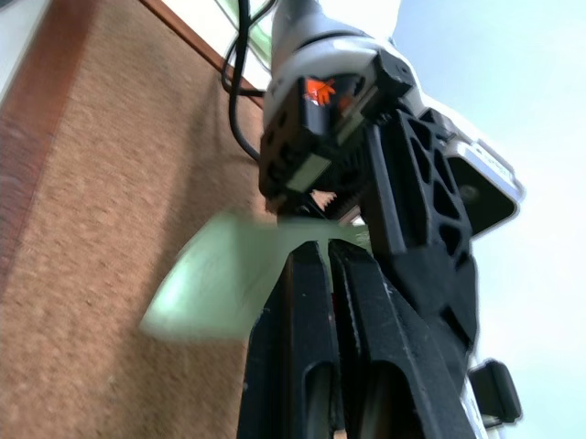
Camera distance of the point at (357, 285)? No need to be exact.
7 cm.

From where this photo was taken, how far away is the point at (78, 316)? No need to be exact.
12 cm.

What distance is the point at (333, 318) from the camera at? No need to be exact.
6 cm.

I need the depth offset of the point at (206, 194) relative to the point at (30, 326), please. No need to be exact.
9 cm.

Which lies at the greater depth: the point at (314, 170) or the point at (456, 195)?
The point at (314, 170).

Compute the norm of the vector from the point at (30, 326) to the point at (333, 318). No need to be exact.
10 cm.

How far apart are the point at (206, 194) and the point at (456, 195) in real space, point to point? No need to be exact.
14 cm.

